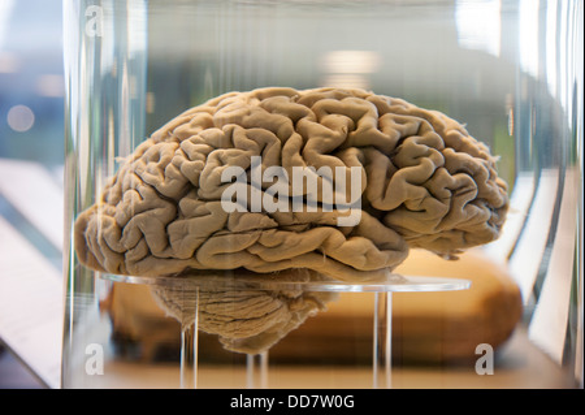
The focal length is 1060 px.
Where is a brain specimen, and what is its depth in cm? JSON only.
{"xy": [286, 139], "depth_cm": 40.2}
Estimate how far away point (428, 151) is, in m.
0.406
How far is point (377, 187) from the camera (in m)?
0.400
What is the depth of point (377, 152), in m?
0.403
